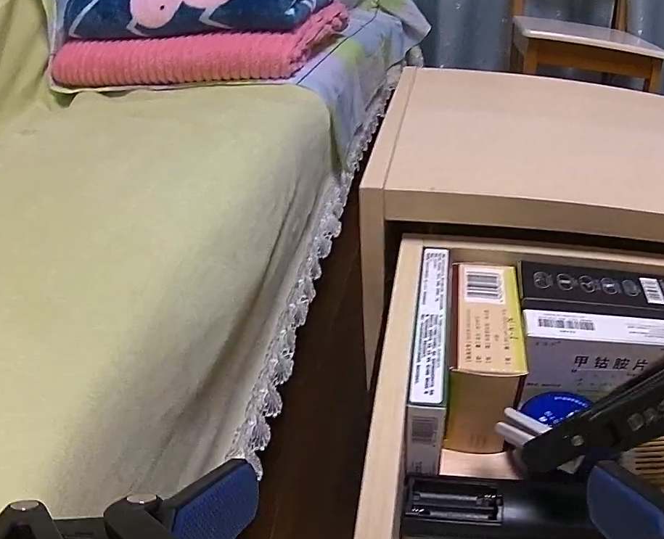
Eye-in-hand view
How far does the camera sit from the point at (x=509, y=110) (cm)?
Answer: 49.7
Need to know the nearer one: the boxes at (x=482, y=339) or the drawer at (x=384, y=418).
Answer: drawer
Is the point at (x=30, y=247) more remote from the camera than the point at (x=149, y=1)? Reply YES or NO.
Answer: NO.
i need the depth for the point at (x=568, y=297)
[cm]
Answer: 32.8
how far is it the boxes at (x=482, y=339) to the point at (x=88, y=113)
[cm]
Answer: 80.8
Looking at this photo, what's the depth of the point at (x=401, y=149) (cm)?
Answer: 41.6
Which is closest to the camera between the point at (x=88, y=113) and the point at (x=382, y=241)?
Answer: point at (x=382, y=241)
